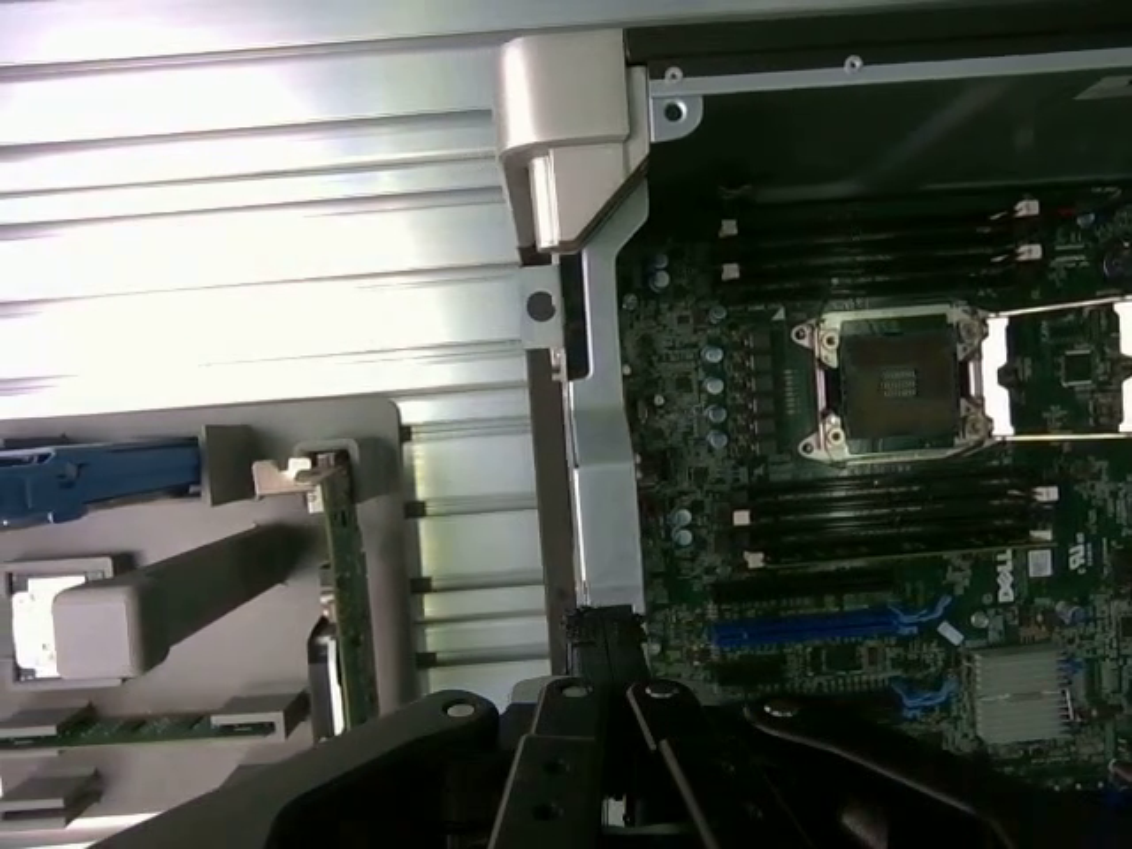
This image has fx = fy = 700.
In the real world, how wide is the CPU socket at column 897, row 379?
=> 8.1 centimeters
